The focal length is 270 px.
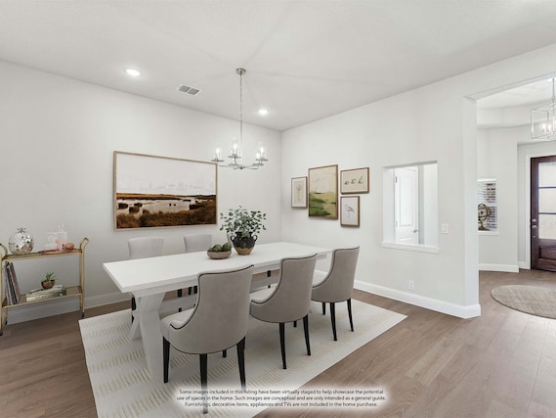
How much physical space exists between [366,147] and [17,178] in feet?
14.8

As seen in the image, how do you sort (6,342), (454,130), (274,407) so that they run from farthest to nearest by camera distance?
(454,130) → (6,342) → (274,407)

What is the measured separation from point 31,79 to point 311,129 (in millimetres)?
3988

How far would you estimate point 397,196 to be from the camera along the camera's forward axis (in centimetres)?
455

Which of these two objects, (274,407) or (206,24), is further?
(206,24)

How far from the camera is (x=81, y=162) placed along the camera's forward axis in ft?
11.3

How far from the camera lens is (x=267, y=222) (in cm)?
545

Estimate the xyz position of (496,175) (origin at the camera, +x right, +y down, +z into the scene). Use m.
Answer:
(4.51, -0.68, 5.40)

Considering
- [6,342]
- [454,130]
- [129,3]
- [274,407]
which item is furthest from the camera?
[454,130]

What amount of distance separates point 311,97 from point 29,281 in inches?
168

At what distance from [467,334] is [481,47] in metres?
2.89

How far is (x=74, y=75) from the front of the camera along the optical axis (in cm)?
329

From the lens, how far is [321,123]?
4853 mm

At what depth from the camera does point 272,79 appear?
3.34 meters

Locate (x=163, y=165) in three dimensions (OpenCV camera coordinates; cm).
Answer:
(-173, -65, 406)

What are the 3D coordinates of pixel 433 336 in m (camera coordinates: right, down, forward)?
(1.59, 1.30, 2.70)

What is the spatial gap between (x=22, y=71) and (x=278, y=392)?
14.0ft

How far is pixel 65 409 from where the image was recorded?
5.76 feet

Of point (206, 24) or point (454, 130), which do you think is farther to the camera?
point (454, 130)

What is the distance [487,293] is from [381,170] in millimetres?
2463

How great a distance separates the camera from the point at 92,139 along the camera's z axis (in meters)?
3.51

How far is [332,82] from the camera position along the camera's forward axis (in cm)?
342

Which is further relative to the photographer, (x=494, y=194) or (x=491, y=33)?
(x=494, y=194)
